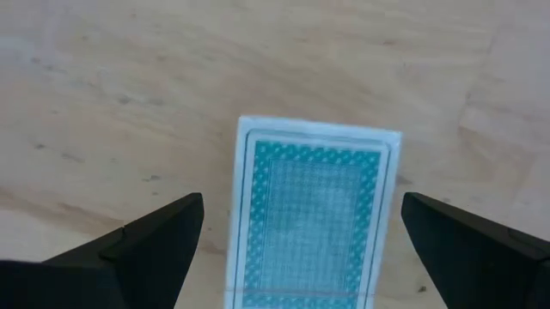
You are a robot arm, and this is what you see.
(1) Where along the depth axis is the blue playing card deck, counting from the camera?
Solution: around 121 mm
